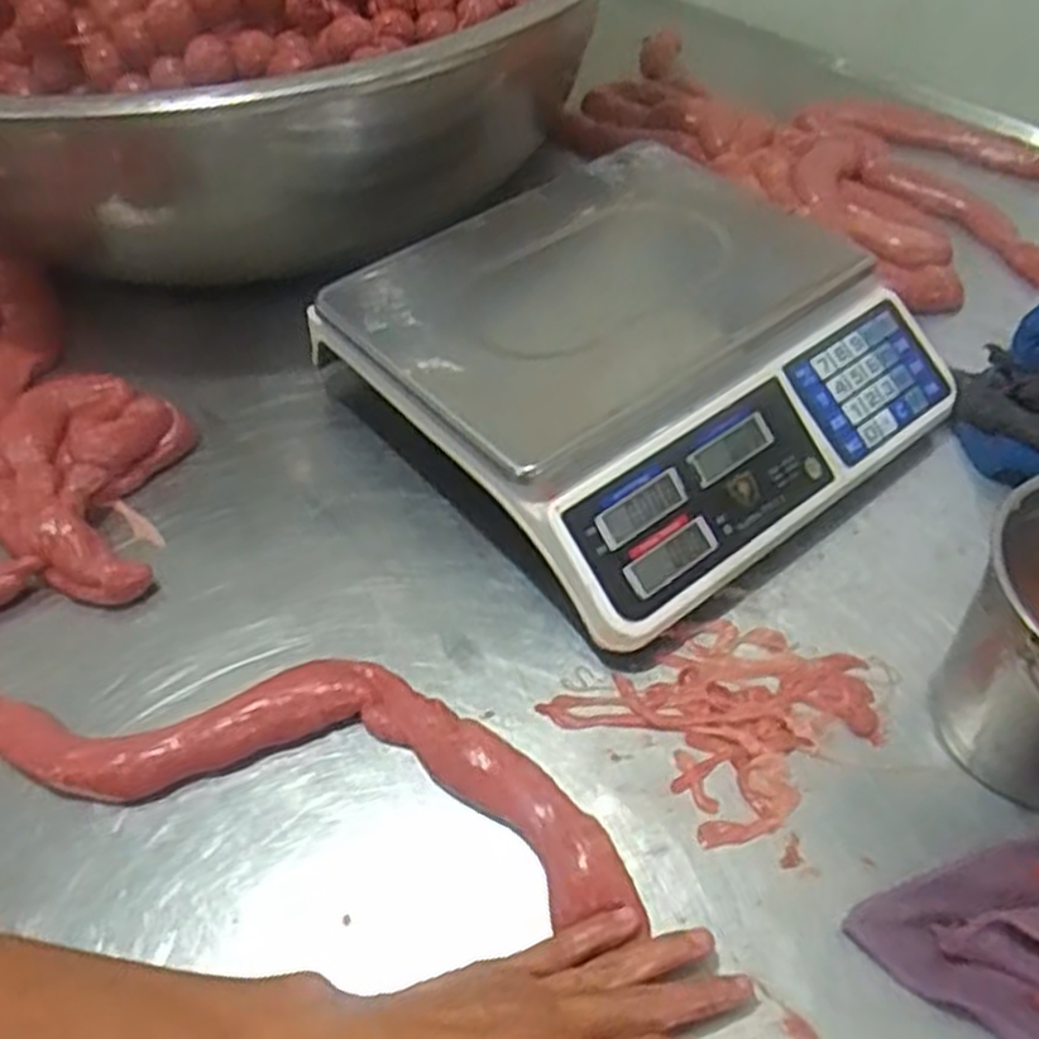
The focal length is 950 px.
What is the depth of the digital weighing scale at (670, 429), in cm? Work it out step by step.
Edges: (506, 515), (862, 249)
Physical size ≈ 30.6 cm
Size in the image = √((862 - 506)² + (515 - 249)²) = 444 px
Depth = focal length × physical size / size in the image = 950 × 30.6 / 444 = 65.5 cm
